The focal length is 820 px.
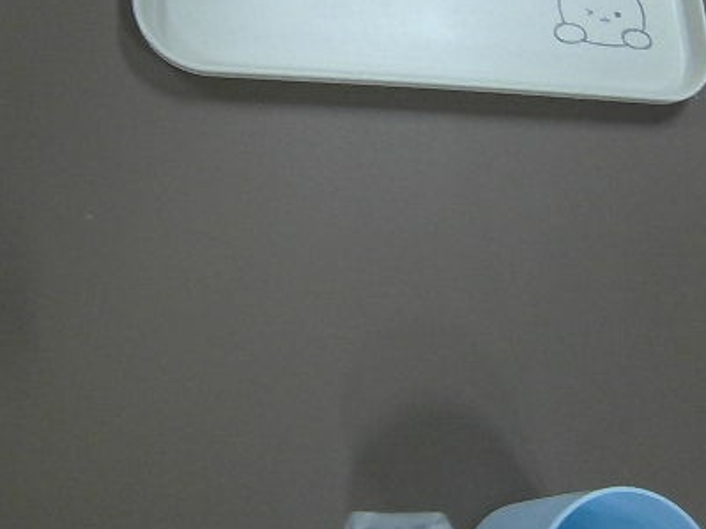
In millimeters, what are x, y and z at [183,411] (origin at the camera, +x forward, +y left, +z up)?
(266, 54, -47)

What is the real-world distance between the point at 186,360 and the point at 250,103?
0.315ft

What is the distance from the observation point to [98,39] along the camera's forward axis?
28.9 centimetres

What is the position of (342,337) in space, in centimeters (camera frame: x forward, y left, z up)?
(28.5, 0.4, -2.5)

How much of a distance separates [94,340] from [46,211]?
0.151ft

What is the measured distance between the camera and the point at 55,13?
287 mm

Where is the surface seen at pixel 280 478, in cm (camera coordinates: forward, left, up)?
(26.8, 2.3, -6.8)

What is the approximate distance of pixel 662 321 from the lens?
12.63 inches

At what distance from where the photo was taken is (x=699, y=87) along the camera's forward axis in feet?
1.137

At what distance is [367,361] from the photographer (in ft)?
0.937

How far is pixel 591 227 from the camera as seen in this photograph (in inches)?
12.73

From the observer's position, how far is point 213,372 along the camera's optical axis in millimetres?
271

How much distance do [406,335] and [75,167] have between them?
0.417 feet

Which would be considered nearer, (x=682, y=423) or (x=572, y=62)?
(x=682, y=423)

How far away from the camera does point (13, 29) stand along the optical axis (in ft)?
0.926

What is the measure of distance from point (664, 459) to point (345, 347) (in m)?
0.126

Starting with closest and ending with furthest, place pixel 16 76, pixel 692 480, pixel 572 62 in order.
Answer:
pixel 16 76 < pixel 692 480 < pixel 572 62

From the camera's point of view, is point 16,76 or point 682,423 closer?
point 16,76

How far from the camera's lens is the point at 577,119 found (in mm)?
335

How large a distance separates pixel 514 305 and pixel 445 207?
0.044 m

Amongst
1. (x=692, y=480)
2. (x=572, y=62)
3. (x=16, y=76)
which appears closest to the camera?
(x=16, y=76)

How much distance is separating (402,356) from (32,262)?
127mm

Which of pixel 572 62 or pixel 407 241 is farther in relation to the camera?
pixel 572 62
